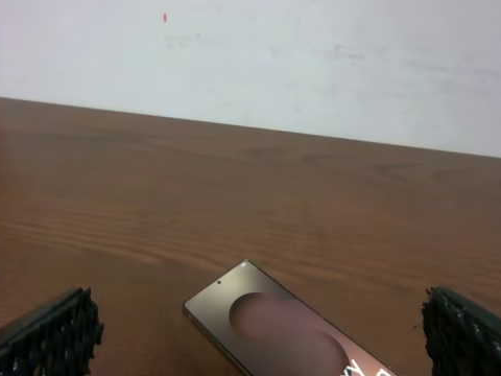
I need to move sideways to line up with the phone at (279, 341), and the move is 1.5 cm right.
In the gripper's forward direction, the gap from the tips to the phone at (279, 341) measures 10.8 cm.
In the gripper's frame, the phone at (279, 341) sits relative to its pointing line, up or down, at 14.3 cm down.
